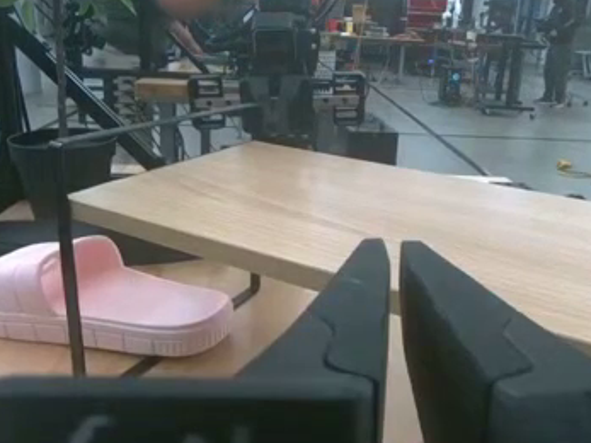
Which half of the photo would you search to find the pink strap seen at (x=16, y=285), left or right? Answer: left
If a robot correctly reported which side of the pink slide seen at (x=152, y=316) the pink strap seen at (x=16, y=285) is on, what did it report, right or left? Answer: left
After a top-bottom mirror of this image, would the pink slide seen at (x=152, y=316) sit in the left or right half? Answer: left
